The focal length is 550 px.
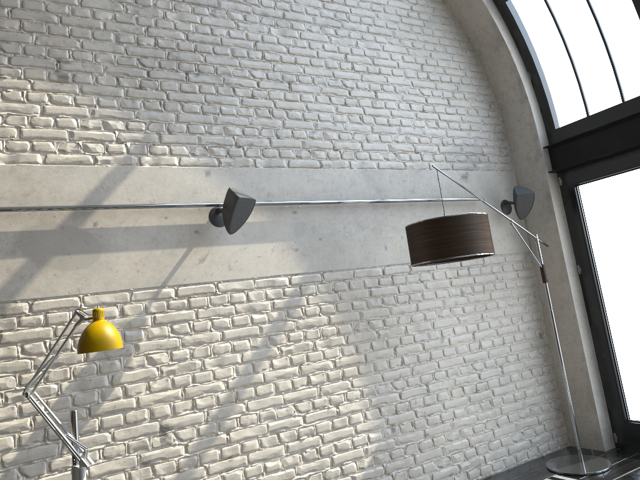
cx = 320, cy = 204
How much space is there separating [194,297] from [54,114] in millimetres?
1414

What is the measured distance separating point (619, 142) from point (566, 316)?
1.56 m

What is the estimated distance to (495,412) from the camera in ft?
14.9

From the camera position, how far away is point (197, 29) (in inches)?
157

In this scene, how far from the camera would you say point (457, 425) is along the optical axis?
4321 mm

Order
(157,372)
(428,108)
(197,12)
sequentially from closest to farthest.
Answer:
1. (157,372)
2. (197,12)
3. (428,108)

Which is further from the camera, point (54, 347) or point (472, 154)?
point (472, 154)

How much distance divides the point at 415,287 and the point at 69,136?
9.00ft

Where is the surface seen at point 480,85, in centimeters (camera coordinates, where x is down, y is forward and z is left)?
(-115, 536, -155)

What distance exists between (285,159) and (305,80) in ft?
2.27

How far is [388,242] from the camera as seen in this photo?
14.4 ft

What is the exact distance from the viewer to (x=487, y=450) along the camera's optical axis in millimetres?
4411

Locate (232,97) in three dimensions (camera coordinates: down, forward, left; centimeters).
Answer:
(-77, 400, 63)

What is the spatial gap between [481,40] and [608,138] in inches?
60.0

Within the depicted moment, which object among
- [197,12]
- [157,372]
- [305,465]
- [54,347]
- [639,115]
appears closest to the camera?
[54,347]

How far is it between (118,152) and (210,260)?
91 cm

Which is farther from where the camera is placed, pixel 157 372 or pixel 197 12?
pixel 197 12

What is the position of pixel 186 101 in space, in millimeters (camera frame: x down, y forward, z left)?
(-708, 3821, 922)

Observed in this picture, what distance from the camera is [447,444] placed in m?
4.24

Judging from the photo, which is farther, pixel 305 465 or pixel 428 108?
pixel 428 108

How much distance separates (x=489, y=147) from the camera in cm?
523

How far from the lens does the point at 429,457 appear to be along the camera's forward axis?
413cm

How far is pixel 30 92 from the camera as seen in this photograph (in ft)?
11.0
